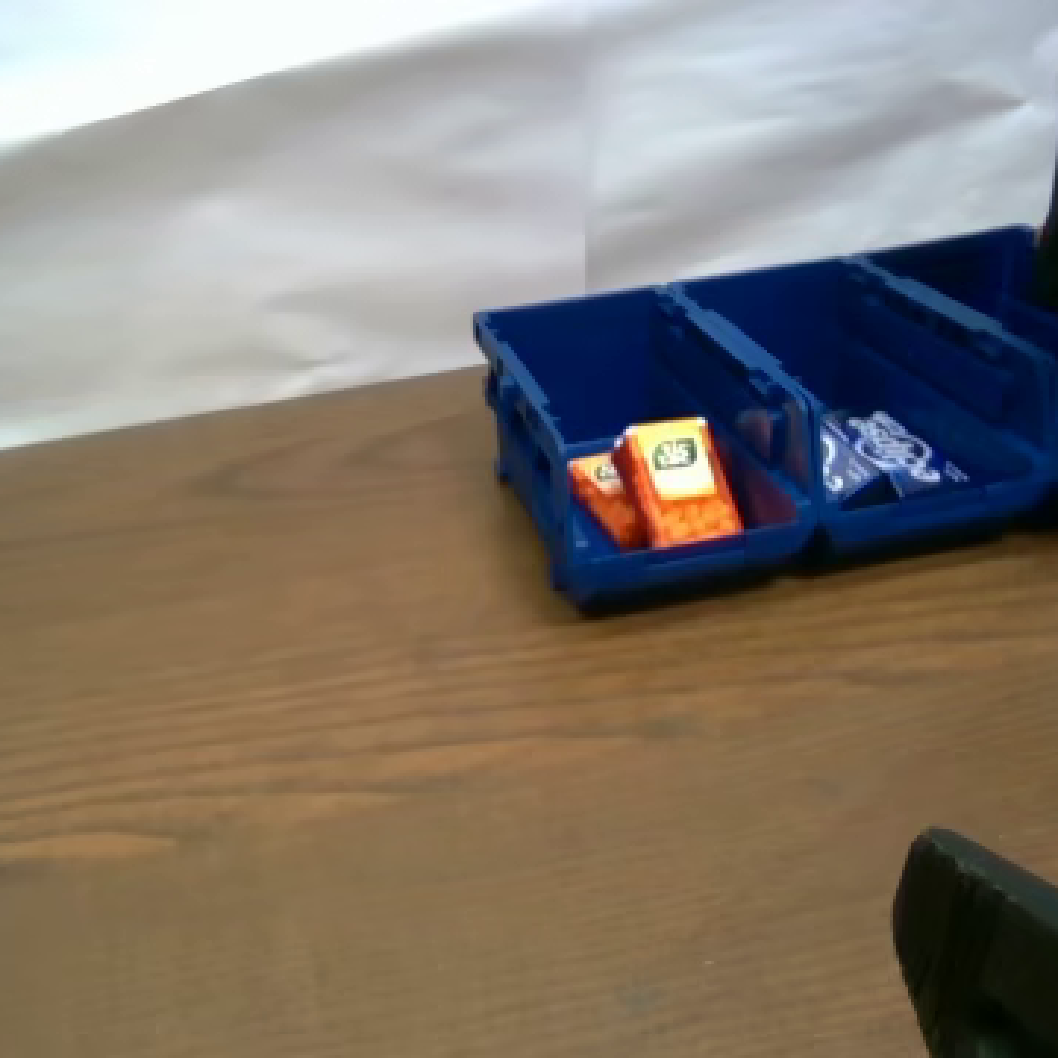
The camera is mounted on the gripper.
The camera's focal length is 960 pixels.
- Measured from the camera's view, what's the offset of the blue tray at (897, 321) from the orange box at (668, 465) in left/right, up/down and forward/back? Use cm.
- right by 12.2cm / up by 7.2cm / forward by 5.2cm
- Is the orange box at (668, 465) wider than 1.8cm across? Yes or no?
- yes
